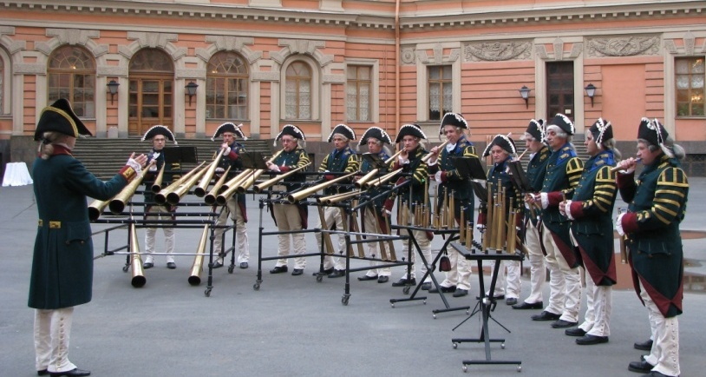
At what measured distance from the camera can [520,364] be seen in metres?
7.52

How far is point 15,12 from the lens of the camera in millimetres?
32312

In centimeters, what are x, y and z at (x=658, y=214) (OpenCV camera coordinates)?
(248, 21, 695)

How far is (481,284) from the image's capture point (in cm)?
802

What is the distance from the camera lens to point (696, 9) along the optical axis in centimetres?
3381

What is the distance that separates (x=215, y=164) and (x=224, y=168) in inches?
33.9

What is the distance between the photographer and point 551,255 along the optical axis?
9398 millimetres

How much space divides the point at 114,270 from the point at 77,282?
19.3 feet

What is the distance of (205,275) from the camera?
41.1ft

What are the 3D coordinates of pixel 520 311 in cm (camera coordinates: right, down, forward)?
(196, 144, 1005)

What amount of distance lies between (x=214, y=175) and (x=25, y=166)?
20310 millimetres

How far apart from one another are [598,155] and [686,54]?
2819 cm

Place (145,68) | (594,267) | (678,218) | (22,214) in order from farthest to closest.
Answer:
(145,68) > (22,214) > (594,267) > (678,218)

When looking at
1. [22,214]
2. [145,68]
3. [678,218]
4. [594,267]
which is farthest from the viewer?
[145,68]

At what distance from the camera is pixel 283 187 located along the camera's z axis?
45.8 feet

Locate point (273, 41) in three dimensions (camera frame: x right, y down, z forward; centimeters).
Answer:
(-324, -601, 3509)

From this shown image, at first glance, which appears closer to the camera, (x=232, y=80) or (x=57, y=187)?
(x=57, y=187)

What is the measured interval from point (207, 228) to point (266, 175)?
3.87 ft

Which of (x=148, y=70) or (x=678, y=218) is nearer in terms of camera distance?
(x=678, y=218)

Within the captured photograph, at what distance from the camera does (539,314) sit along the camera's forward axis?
9773mm

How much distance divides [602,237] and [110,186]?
184 inches

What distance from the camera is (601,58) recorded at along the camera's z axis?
114ft

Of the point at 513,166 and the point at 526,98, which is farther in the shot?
the point at 526,98
